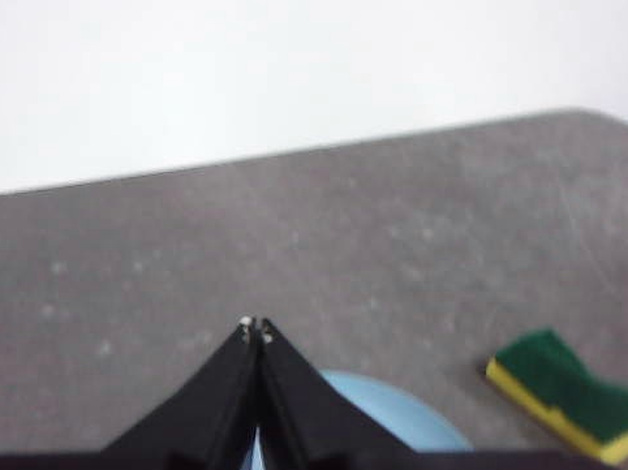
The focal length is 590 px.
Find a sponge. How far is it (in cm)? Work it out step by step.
Pixel: (606, 419)
Edges: (551, 428), (588, 373)
Size in pixels = √((588 − 551)² + (428 − 373)²) = 66 px
True size ≈ 5.0 cm
Depth = focal length × true size ÷ size in pixels = 590 × 5.0 ÷ 66 = 44.7 cm
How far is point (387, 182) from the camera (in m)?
0.819
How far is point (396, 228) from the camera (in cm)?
71.0
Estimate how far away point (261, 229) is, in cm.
69.8
